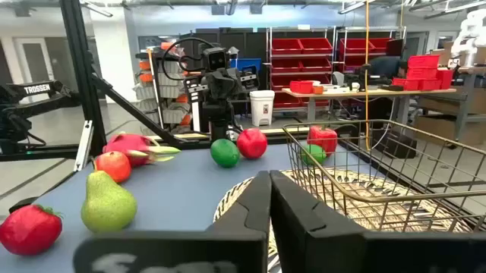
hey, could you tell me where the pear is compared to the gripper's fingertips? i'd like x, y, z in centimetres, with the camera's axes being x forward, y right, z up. 24.6, -20.7, -8.7
